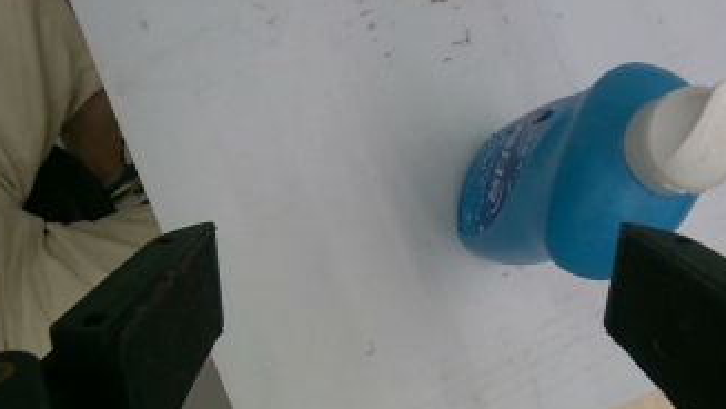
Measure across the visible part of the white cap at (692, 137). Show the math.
Actual size ≈ 3.2 cm
Endpoints: (685, 87), (701, 190)
Apparent size = sqrt((701 - 685)^2 + (190 - 87)^2) = 104 px
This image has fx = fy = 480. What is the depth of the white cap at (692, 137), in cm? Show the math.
Distance = focal length * actual size / apparent size = 480 * 3.2 / 104 = 14.8 cm
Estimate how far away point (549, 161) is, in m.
0.194
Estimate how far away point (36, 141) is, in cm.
50.3
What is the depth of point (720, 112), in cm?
13.6
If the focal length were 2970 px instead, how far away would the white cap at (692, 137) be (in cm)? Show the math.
Distance = focal length * actual size / apparent size = 2970 * 3.2 / 104 = 91.4 cm
